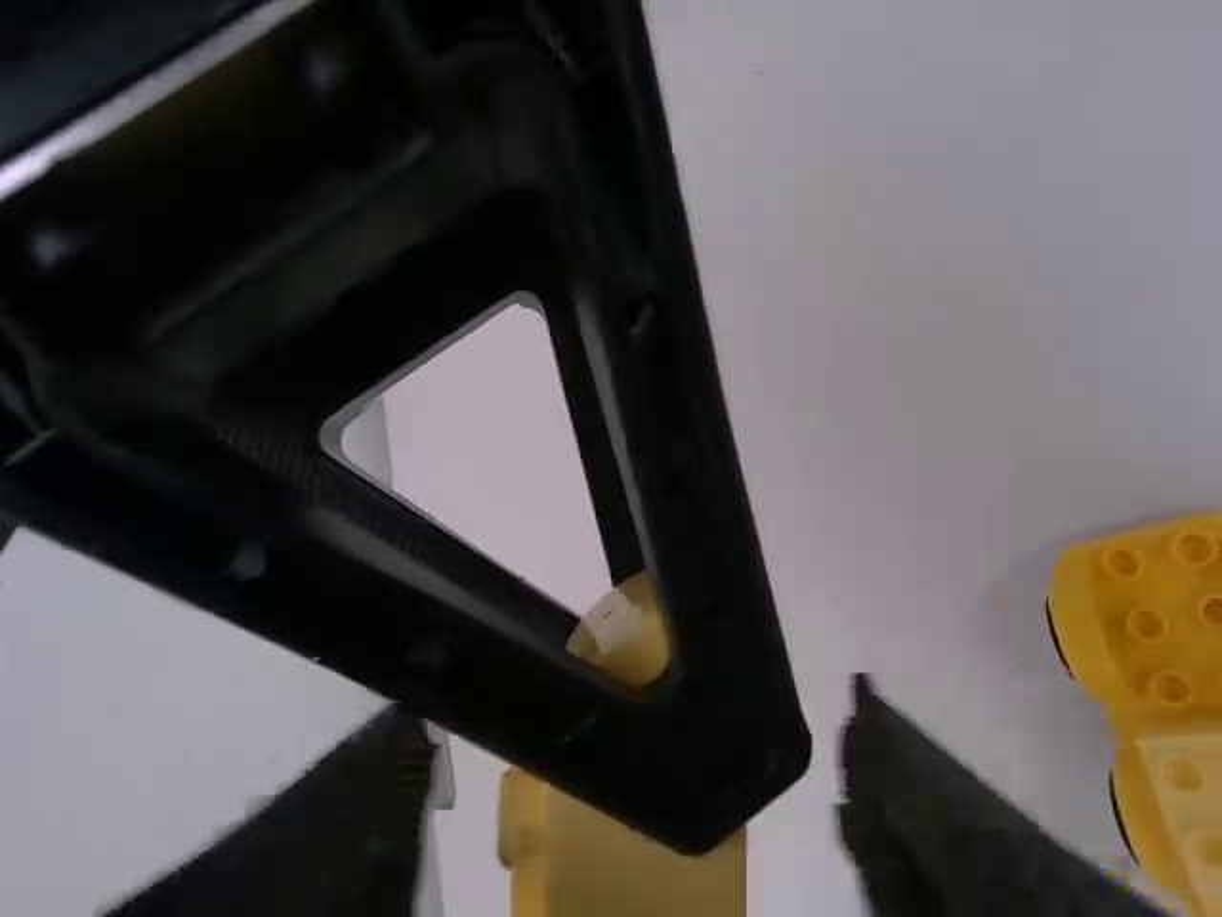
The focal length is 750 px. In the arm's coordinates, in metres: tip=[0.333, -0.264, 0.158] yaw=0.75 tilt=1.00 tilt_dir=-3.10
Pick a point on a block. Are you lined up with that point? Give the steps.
Block: at (623, 875)
Going straight down, the gripper lands at: (1078, 639)
Error right in the picture ≈ 0.003 m
Error up in the picture ≈ -0.015 m
Picture right, in the arm's axes = (cos(yaw), sin(yaw)) = (cos(0.75), sin(0.75)) = (0.732, 0.682)
Picture up, in the arm's axes = (-sin(yaw), cos(yaw)) = (-0.682, 0.732)
Move = error right * picture right + error up * picture up = 0.003 * (0.732, 0.682) + (-0.015) * (-0.682, 0.732) = (0.012, -0.009) m
Target = tip + move = (0.333, -0.264) + (0.012, -0.009) = (0.345, -0.273) m
Distance to move = sqrt(0.012^2 + (-0.009)^2) = 0.015 m
Lined up (within 0.02 m)? 0.015 < 0.02, so yes
